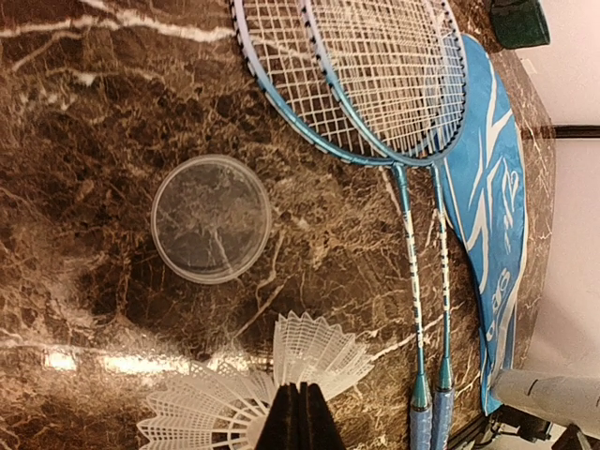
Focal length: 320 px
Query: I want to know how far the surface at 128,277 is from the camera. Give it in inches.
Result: Approximately 5.7 inches.
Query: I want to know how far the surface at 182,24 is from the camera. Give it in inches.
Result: Approximately 5.7 inches.
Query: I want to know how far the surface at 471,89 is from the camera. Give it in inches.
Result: Approximately 11.7 inches.
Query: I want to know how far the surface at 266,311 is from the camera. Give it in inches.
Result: Approximately 7.6 inches.
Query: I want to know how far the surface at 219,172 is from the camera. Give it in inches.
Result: Approximately 6.6 inches.
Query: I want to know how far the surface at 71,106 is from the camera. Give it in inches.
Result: Approximately 4.8 inches.
